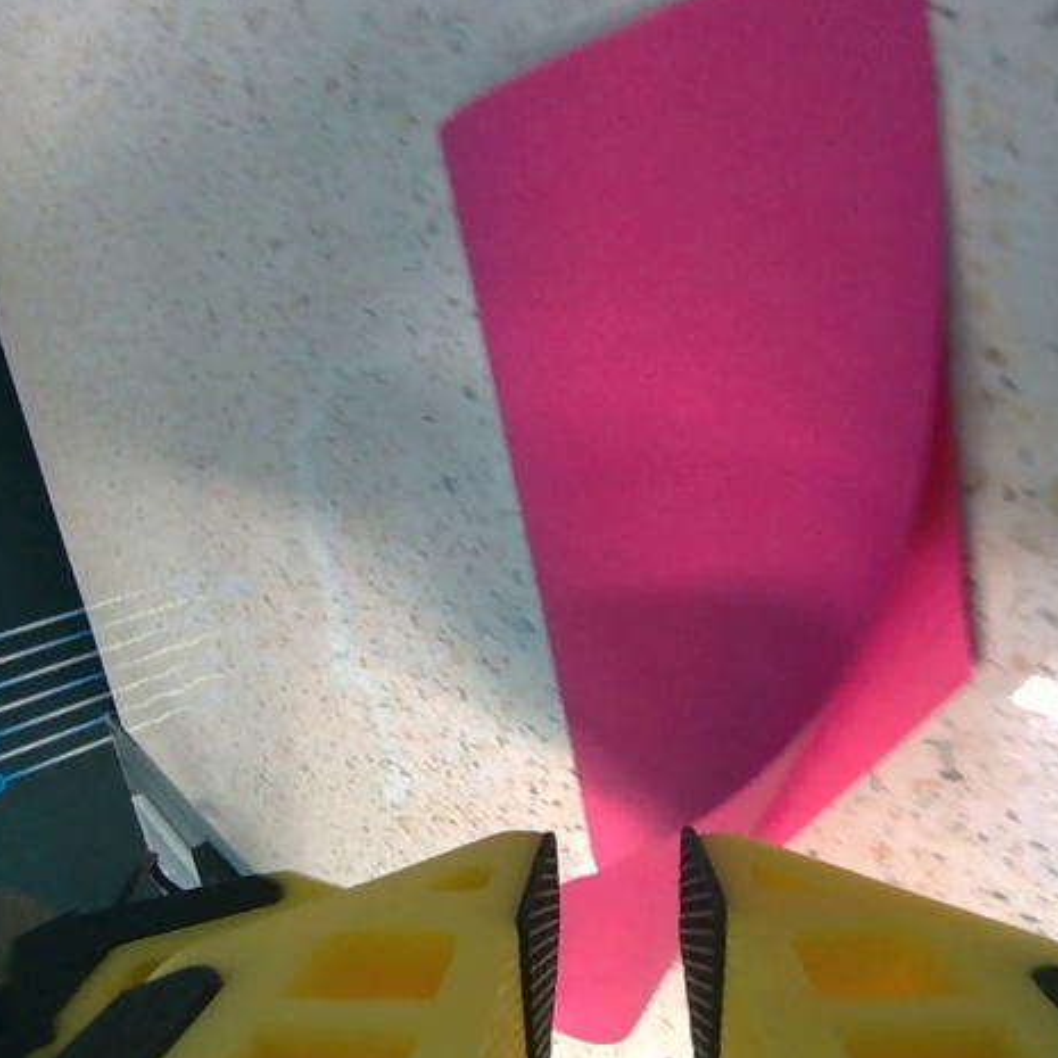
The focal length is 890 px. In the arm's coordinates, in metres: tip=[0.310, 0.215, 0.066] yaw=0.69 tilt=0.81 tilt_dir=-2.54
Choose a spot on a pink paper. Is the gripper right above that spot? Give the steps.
Pink paper: at (701, 199)
Going straight down, the gripper lands at: (907, 672)
Error right in the picture ≈ -0.041 m
Error up in the picture ≈ 0.064 m
Picture right, in the arm's axes = (cos(yaw), sin(yaw)) = (cos(0.69), sin(0.69)) = (0.771, 0.637)
Picture up, in the arm's axes = (-sin(yaw), cos(yaw)) = (-0.637, 0.771)
Move = error right × picture right + error up × picture up = -0.041 × (0.771, 0.637) + 0.064 × (-0.637, 0.771) = (-0.072, 0.023) m
New position = tip + move = (0.310, 0.215) + (-0.072, 0.023) = (0.238, 0.238) m
Length of the move = √((-0.072)² + 0.023²) = 0.076 m
Lined up (within 0.02 m)? 0.076 ≥ 0.02, so no
